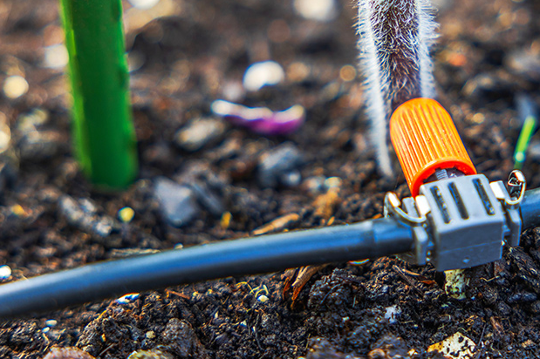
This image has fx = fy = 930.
In camera coordinates, the gray plastic connector @ x=461, y=221 has a depth of 15.4 centimetres.
Weighing the surface at x=447, y=234 against the surface at x=338, y=147 for camera distance, the nearer is the surface at x=447, y=234.
By my estimate, the ridged orange cap is 16.9 centimetres from the camera.
The depth of the black irrigation hose @ x=173, y=268 is 15.4 centimetres.
In camera coordinates, the surface at x=263, y=287 has a depth of 18.3 centimetres.
From where the picture was taken, the surface at x=536, y=206 is about 16.4 centimetres away.
